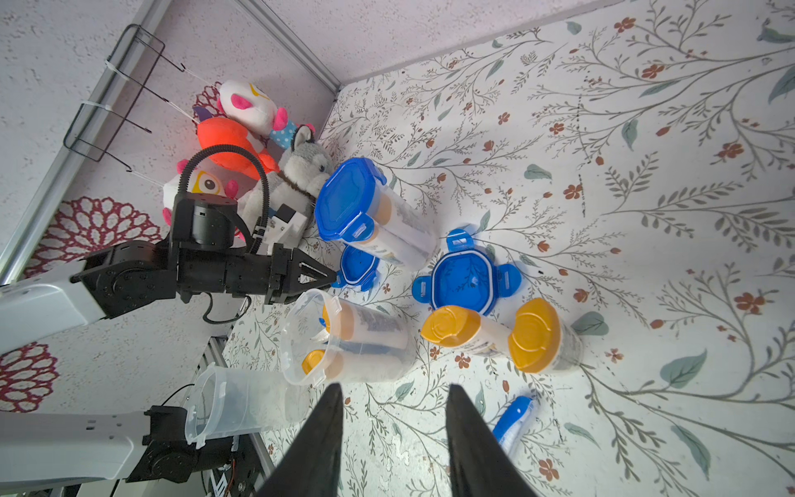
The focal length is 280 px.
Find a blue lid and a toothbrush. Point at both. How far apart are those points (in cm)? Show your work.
Blue lid: pixel (346, 223), depth ≈ 26.9 cm
Toothbrush: pixel (511, 425), depth ≈ 24.2 cm
Difference across the image ≈ 22.4 cm
Depth difference = 26.9 - 24.2 = 2.7 cm
Total distance = √(difference across the image² + depth difference²) = √(22.4² + 2.7²) = 22.6 cm
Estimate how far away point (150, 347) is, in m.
0.666
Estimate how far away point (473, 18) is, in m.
0.469
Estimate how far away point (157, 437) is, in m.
0.384
